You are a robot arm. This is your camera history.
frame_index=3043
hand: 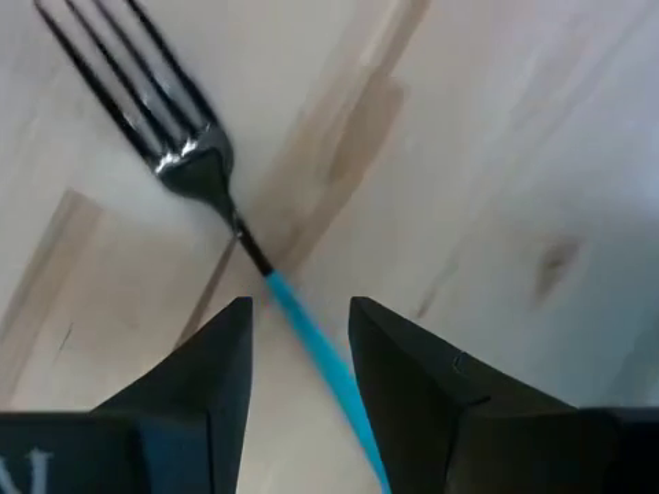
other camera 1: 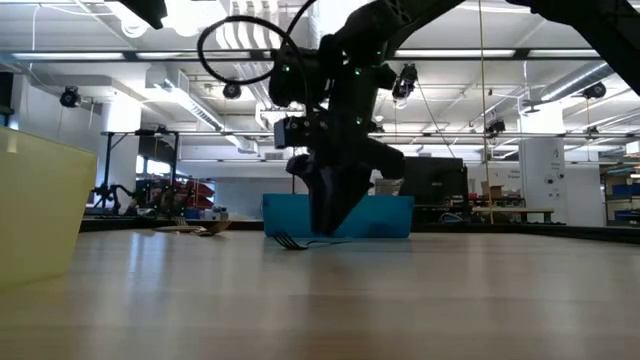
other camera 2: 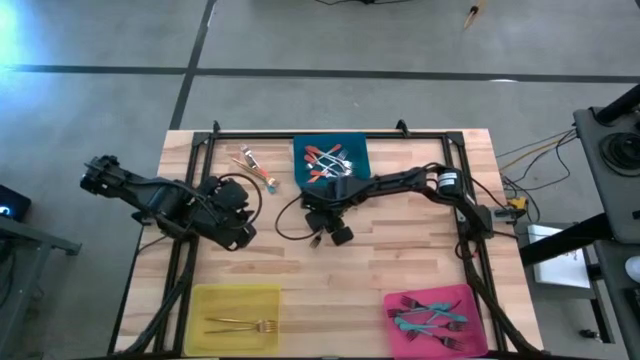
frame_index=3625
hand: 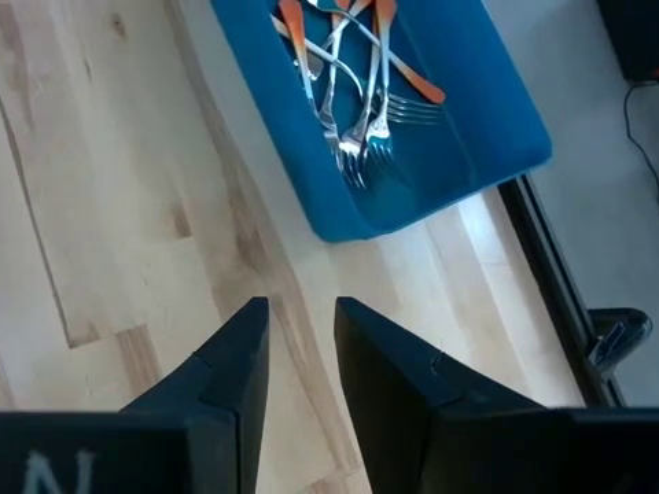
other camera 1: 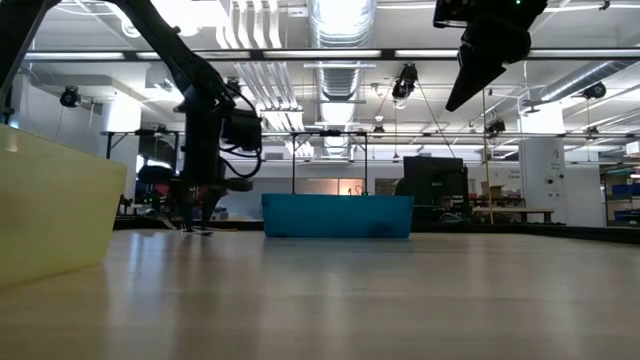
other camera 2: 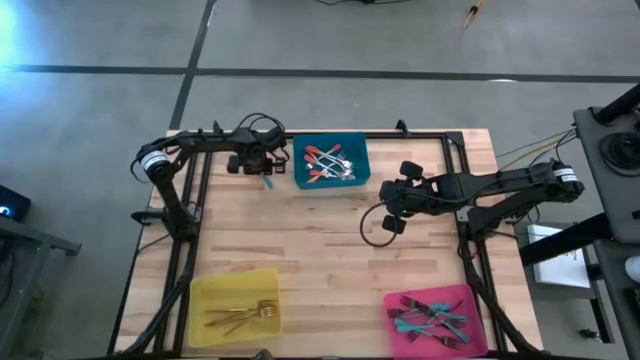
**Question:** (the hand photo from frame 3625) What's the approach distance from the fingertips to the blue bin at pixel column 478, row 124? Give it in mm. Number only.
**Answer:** 284

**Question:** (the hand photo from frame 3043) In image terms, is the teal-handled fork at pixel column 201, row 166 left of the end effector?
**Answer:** yes

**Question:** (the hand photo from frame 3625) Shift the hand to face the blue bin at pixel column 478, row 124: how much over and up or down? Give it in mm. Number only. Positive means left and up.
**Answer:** (-161, 20)

